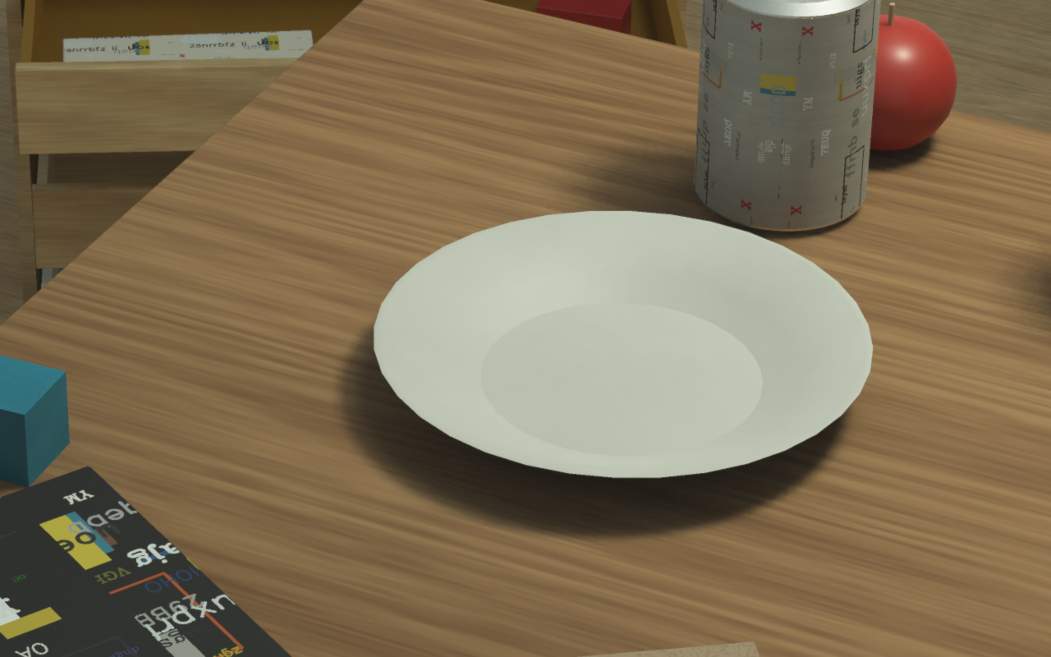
Guess how far the plate located at [622, 344] is from the lens. [m] Digits only.
Answer:
1.56
How far apart are the plate located at [622, 344] and point [894, 84] in real space, point to point, in m? Digits only.
Answer:
0.20
Looking at this photo, what's the depth of point [894, 84], in m? Digits only.
Answer:
1.67
Camera distance of point [73, 520], in m? Digits only.
Answer:
1.43
